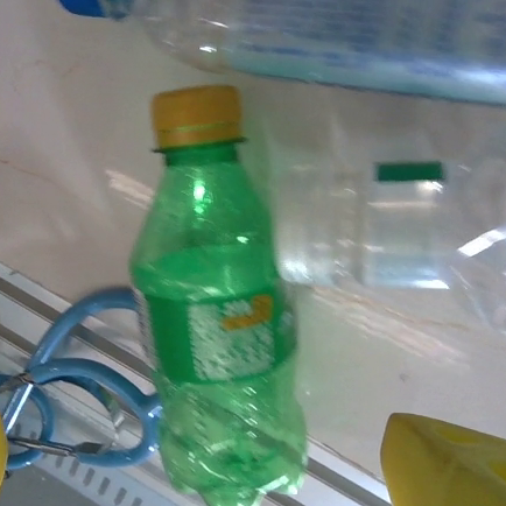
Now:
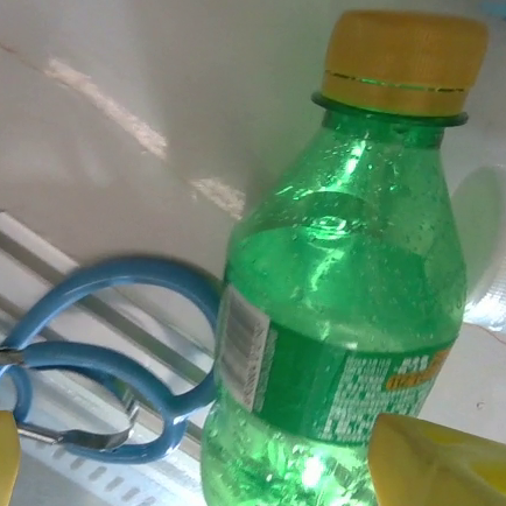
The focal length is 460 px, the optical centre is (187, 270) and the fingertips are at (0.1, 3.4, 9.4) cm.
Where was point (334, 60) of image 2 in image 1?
[156, 123]
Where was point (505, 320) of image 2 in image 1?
[307, 269]
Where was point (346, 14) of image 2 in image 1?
[154, 96]
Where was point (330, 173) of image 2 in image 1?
[176, 192]
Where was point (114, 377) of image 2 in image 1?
[97, 384]
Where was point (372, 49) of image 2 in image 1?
[169, 112]
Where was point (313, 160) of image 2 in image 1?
[167, 187]
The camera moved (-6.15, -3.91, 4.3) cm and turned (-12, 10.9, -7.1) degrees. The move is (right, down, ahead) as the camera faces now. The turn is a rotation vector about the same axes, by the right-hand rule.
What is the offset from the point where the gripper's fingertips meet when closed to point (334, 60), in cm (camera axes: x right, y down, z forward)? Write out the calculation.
Same point in image 1: (156, 123)
Lens distortion: small
With the camera's turn undone = (156, 123) rotated by (12, -10.9, 7.1) degrees = (86, -8)
Shift in x = 86 - 334 = -248 px
Pixels from centre = 86 - 187 = -101 px
Depth = (focal length * move right - pixels from centre * move ahead) / shift = (460 * (-6.15) - (-101) * 4.3) / (-248) = (-2829 - (-434.3)) / (-248) = -2394.7 / (-248) = 9.7 cm
Right of the camera = (x - centre x) * depth / focal length = (334 - 187) * 9.7 / 460 = 3.1 cm
Down from the camera = (y - centre y) * depth / focal length = (60 - 270) * 9.7 / 460 = -4.4 cm
From the fingertips = (right, down, depth) - fingertips = (3.1, -4.4, 9.7) - (0.1, 3.4, 9.4) = (3.0, -7.8, 0.3) cm
Between the fingers? no
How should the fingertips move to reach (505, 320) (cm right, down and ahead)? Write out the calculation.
Same point in image 1: (307, 269)
Lens distortion: small
With the camera's turn undone = (307, 269) rotated by (12, -10.9, 7.1) degrees = (223, 182)
Shift in x = 223 - 505 = -282 px
Pixels from centre = 223 - 187 = 36 px
Depth = (focal length * move right - pixels from centre * move ahead) / shift = (460 * (-6.15) - 36 * 4.3) / (-282) = (-2829 - 154.8) / (-282) = -2983.8 / (-282) = 10.6 cm
Right of the camera = (x - centre x) * depth / focal length = (505 - 187) * 10.6 / 460 = 7.3 cm
Down from the camera = (y - centre y) * depth / focal length = (320 - 270) * 10.6 / 460 = 1.2 cm
From the fingertips = (right, down, depth) - fingertips = (7.3, 1.2, 10.6) - (0.1, 3.4, 9.4) = (7.2, -2.2, 1.2) cm
Between the fingers? no
